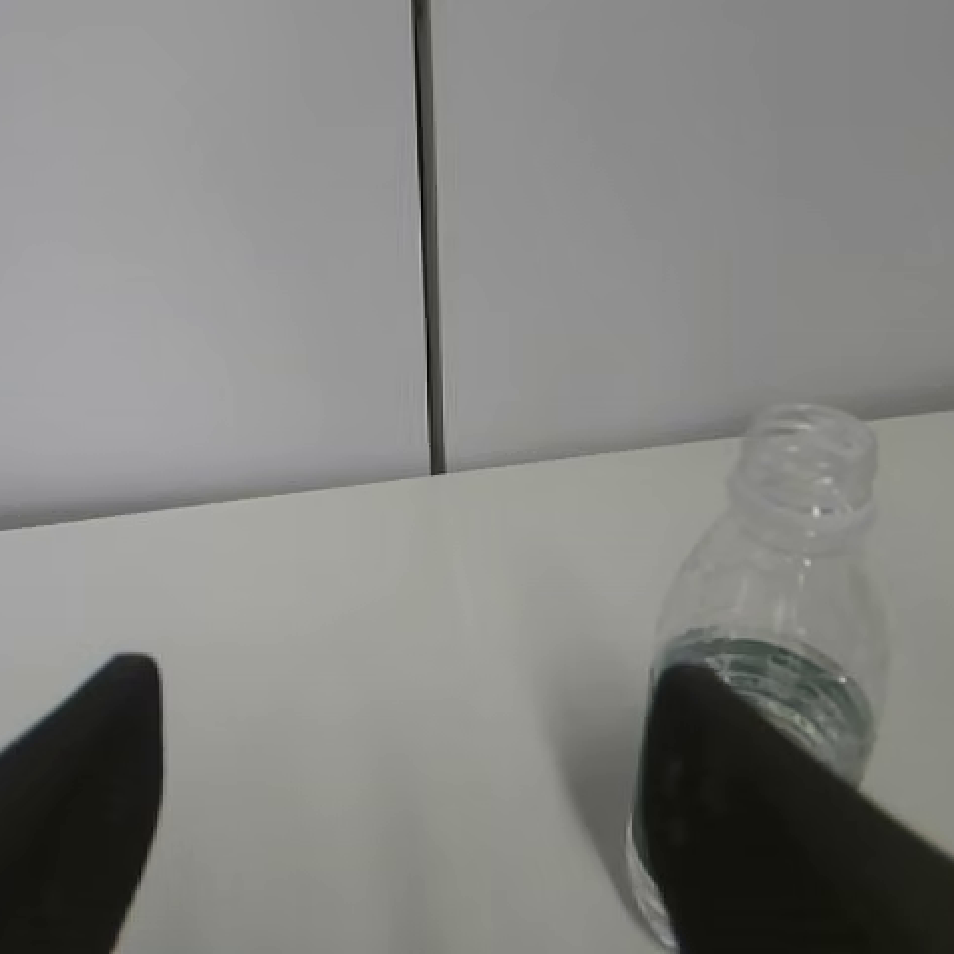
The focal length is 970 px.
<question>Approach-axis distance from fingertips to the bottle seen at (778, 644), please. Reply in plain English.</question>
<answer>The fingertips would draw level with the bottle seen at (778, 644) after a forward move of 11.1 centimeters.</answer>
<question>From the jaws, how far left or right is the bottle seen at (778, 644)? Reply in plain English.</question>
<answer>To line the gripper up with the bottle seen at (778, 644), it needs to move 9.3 centimeters right.</answer>
